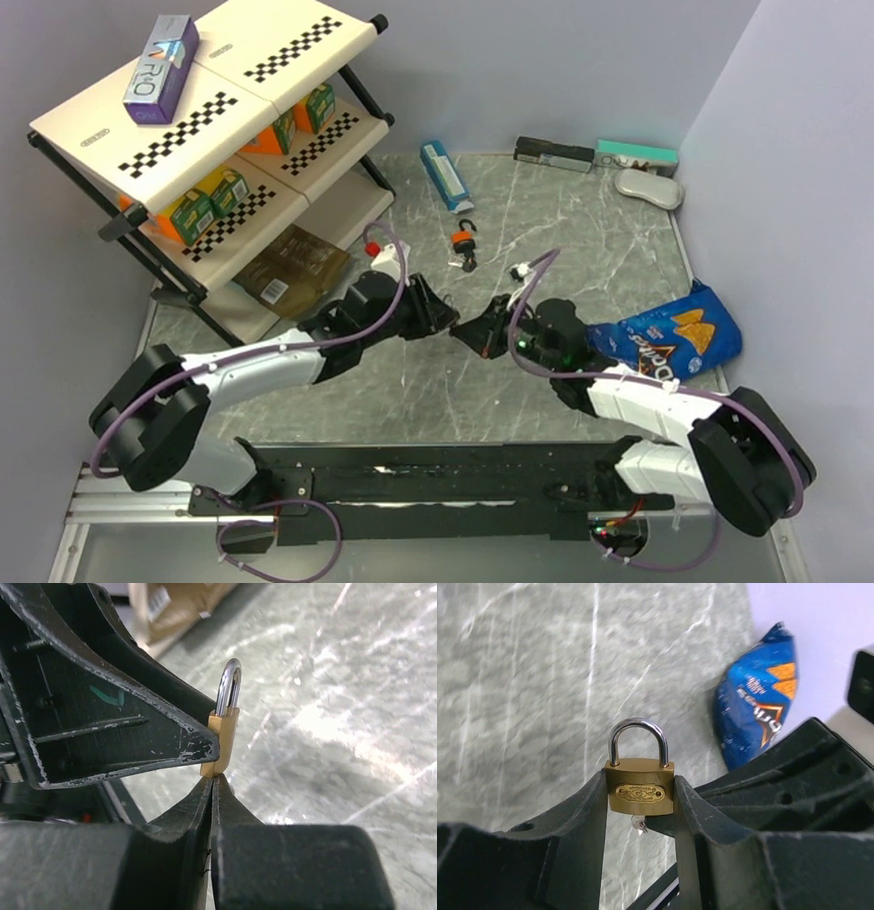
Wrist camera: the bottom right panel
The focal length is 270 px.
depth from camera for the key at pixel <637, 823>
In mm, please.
163 millimeters
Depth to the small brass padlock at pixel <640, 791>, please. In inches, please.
5.6 inches
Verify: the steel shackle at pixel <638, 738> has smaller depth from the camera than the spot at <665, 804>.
no
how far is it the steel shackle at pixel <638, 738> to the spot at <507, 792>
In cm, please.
15.5 centimeters
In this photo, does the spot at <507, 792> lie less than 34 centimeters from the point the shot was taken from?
yes
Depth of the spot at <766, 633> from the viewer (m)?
0.541 meters
